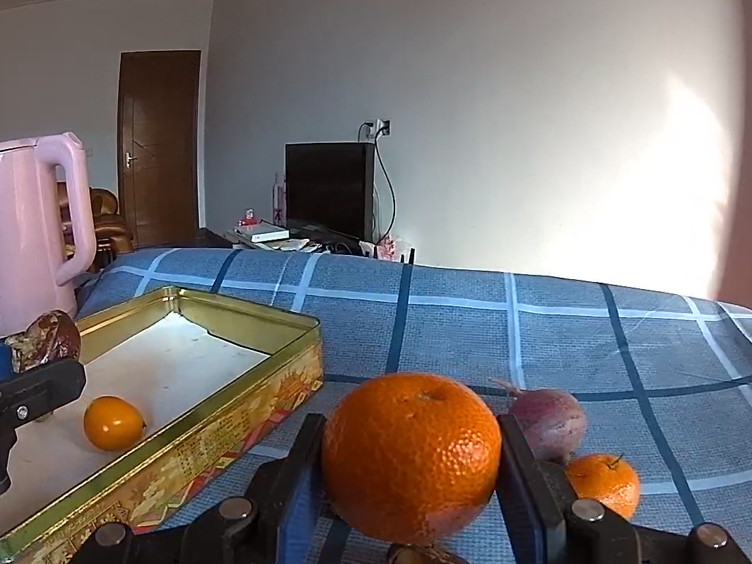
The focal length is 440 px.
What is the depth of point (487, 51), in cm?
135.4
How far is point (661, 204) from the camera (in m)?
1.05
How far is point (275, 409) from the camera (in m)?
0.28
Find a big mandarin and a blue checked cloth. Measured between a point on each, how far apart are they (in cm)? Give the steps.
Big mandarin: at (411, 446), depth ≈ 9.2 cm
Blue checked cloth: at (738, 427), depth ≈ 25.6 cm
Gap in the image plane ≈ 26.2 cm
Depth gap = 25.6 − 9.2 = 16.4 cm
Distance = √(gap in the image plane² + depth gap²) = √(26.2² + 16.4²) = 30.9 cm
